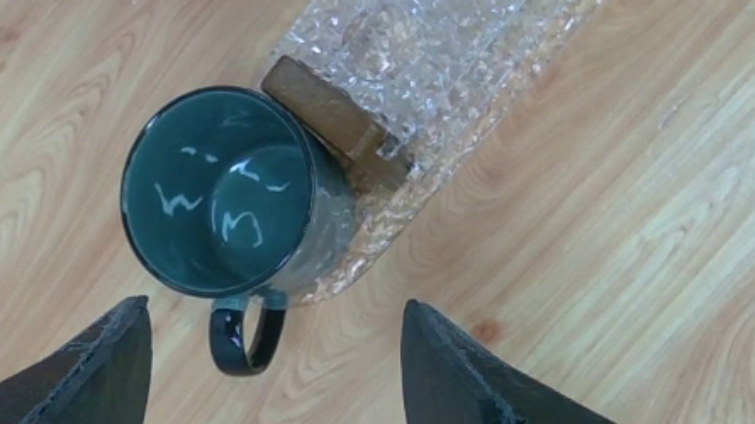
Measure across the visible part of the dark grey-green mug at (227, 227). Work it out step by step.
Real span: about 9.0 cm
Endpoints: (157, 279), (328, 154)
Apparent span = sqrt((328 - 157)^2 + (279 - 154)^2) = 212 px
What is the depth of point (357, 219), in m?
0.366
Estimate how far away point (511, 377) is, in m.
0.101
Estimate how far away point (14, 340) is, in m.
0.448
